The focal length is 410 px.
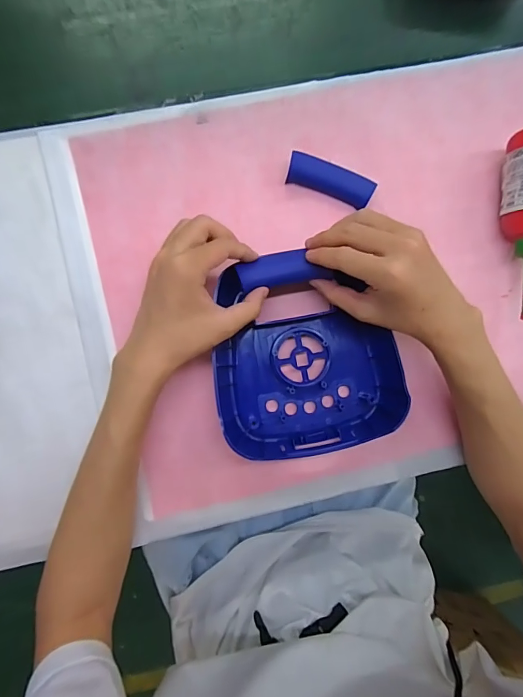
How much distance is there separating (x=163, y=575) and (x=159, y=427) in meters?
0.24

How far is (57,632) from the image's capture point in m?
0.32

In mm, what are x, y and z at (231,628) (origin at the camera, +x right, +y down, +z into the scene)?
(-35, 327, 475)

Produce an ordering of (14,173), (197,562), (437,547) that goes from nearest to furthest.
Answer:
1. (14,173)
2. (197,562)
3. (437,547)

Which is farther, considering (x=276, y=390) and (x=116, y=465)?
(x=276, y=390)

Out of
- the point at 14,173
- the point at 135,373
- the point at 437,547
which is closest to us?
the point at 135,373

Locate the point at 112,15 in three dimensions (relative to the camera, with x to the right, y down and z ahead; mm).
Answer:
(-148, -329, 402)

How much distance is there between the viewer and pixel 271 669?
1.227 feet

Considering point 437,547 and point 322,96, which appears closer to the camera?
point 322,96

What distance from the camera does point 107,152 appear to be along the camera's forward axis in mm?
388

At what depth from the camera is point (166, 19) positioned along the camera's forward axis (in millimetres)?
408

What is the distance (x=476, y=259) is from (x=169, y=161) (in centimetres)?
32.1

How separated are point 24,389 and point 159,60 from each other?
347 mm

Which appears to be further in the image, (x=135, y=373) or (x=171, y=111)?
(x=171, y=111)

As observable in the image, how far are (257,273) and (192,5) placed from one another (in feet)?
0.96

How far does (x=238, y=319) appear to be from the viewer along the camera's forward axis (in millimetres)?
337

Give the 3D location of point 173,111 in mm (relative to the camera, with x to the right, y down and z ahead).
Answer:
(-84, -228, 390)

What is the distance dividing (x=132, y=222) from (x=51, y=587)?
32.3cm

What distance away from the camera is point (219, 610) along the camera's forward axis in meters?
0.49

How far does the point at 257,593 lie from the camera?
1.566 ft

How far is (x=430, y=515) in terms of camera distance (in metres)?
1.18

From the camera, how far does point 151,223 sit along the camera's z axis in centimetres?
39.3

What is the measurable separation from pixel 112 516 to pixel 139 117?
0.36m
